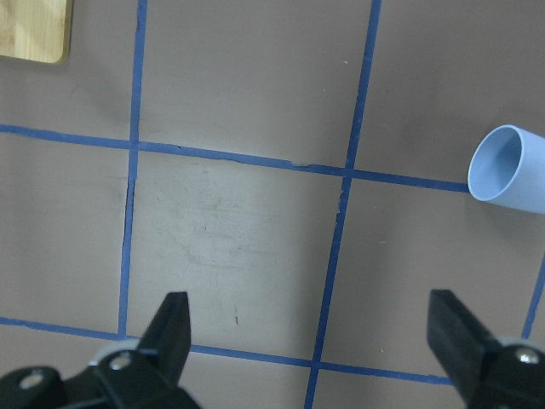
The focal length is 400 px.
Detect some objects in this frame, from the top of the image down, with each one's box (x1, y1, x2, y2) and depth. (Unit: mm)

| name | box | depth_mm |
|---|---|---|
| wooden cutting board | [0, 0, 72, 63] | 421 |
| light blue cup | [468, 124, 545, 214] | 428 |

